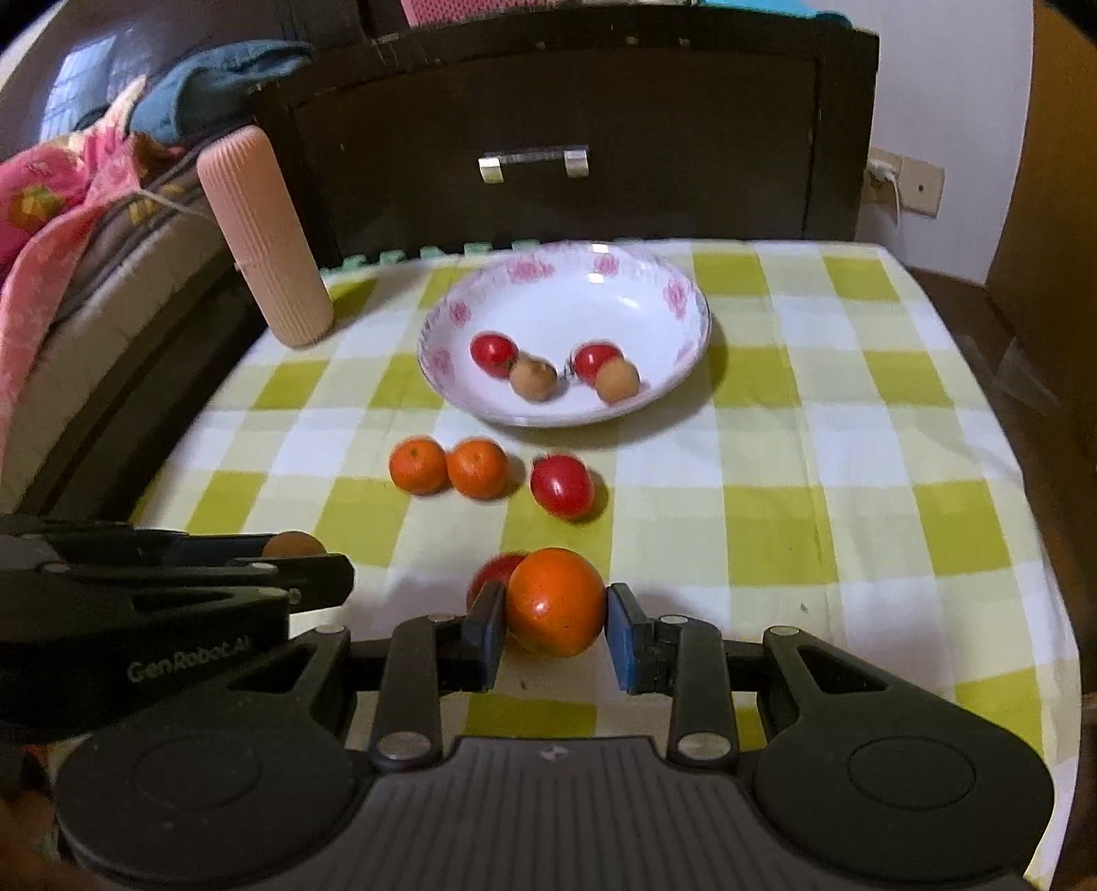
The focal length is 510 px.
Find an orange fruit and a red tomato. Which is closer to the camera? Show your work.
Orange fruit: at (554, 592), depth ≈ 12.5 cm
Red tomato: at (561, 484), depth ≈ 24.1 cm
Comparison: 12.5 < 24.1
Closer: orange fruit
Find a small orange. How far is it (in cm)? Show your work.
Position in the image: (417, 462)
Edges: (415, 437), (420, 495)
Apparent span = √((420 − 415)² + (495 − 437)²) = 58 px
Actual span ≈ 3.1 cm
Depth = focal length × actual span ÷ apparent span = 510 × 3.1 ÷ 58 = 27.3 cm
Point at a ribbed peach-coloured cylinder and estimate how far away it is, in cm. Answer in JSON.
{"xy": [238, 168], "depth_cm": 24.9}
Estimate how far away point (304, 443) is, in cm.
31.2
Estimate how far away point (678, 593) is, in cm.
22.2
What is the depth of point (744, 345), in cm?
31.1
